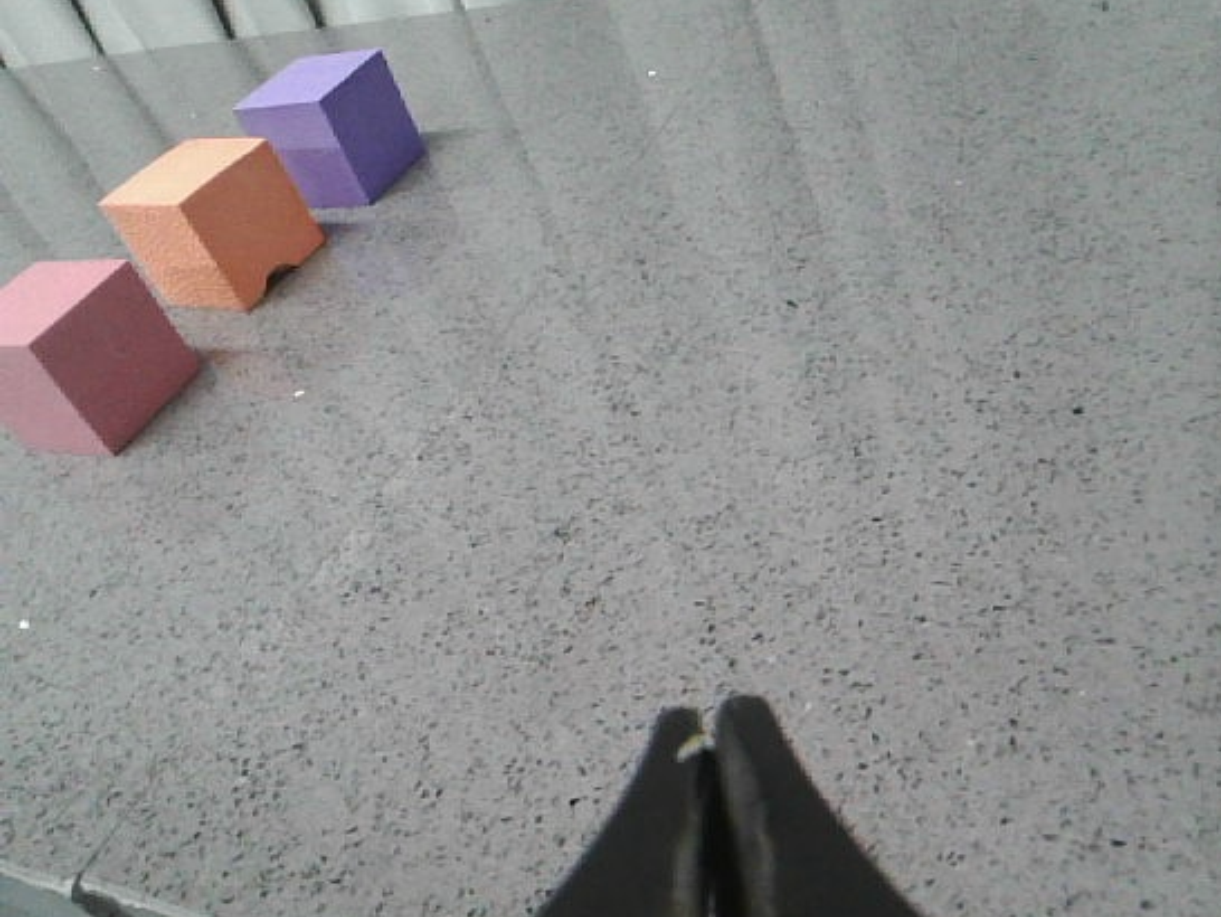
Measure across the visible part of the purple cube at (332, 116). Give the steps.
True size ≈ 7.9 cm
Edge pixels: (293, 64), (385, 187)
Apparent size = √((385 - 293)² + (187 - 64)²) = 154 px
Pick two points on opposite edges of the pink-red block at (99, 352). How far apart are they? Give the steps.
True size ≈ 8.0 cm
Edge pixels: (99, 260), (99, 452)
Apparent size = 452 - 260 = 192 px
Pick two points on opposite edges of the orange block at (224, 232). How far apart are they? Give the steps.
True size ≈ 7.9 cm
Edge pixels: (168, 153), (265, 290)
Apparent size = √((265 - 168)² + (290 - 153)²) = 168 px
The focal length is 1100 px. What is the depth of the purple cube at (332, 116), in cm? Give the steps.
Distance = focal length · true size / apparent size = 1100 · 7.9 / 154 = 56.4 cm
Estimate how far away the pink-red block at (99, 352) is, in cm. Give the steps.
Distance = focal length · true size / apparent size = 1100 · 8.0 / 192 = 45.8 cm
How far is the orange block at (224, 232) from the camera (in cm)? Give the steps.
Distance = focal length · true size / apparent size = 1100 · 7.9 / 168 = 51.7 cm
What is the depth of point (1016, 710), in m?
0.274
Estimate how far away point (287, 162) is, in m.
0.595
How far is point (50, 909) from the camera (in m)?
0.321
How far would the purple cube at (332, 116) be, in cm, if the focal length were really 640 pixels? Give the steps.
Distance = focal length · true size / apparent size = 640 · 7.9 / 154 = 32.8 cm
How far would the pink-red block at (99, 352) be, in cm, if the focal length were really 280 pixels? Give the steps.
Distance = focal length · true size / apparent size = 280 · 8.0 / 192 = 11.7 cm
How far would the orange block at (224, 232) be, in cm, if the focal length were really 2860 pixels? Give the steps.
Distance = focal length · true size / apparent size = 2860 · 7.9 / 168 = 134.5 cm
